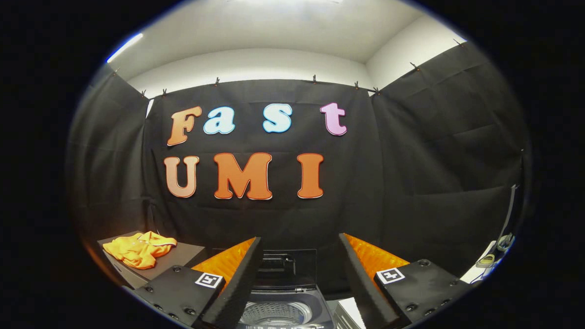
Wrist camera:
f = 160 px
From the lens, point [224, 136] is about 98.8 cm away.
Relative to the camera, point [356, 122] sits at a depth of 106.6 cm.
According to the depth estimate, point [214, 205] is 91.1 cm from the camera.
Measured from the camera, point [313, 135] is 104.9 cm away.
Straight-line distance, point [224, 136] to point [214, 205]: 53.1 cm.
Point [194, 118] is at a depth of 97.8 cm.
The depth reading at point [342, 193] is 100.4 cm.
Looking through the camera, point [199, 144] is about 95.5 cm away.
